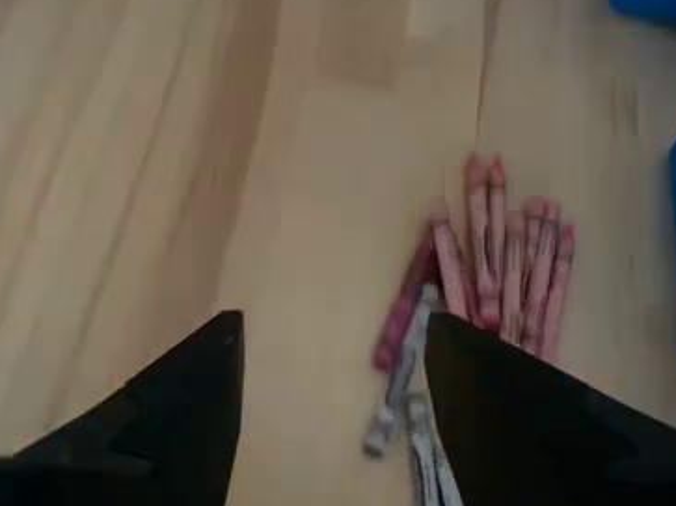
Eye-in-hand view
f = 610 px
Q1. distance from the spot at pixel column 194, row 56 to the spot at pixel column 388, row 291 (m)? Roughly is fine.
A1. roughly 0.16 m

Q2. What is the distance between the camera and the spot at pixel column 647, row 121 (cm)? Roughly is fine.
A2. roughly 35 cm

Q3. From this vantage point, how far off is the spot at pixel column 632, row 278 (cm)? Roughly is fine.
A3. roughly 31 cm

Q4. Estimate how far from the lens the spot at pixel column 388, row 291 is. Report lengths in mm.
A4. roughly 286 mm

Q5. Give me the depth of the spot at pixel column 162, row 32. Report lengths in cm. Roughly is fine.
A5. roughly 31 cm

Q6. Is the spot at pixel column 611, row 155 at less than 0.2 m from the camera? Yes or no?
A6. no

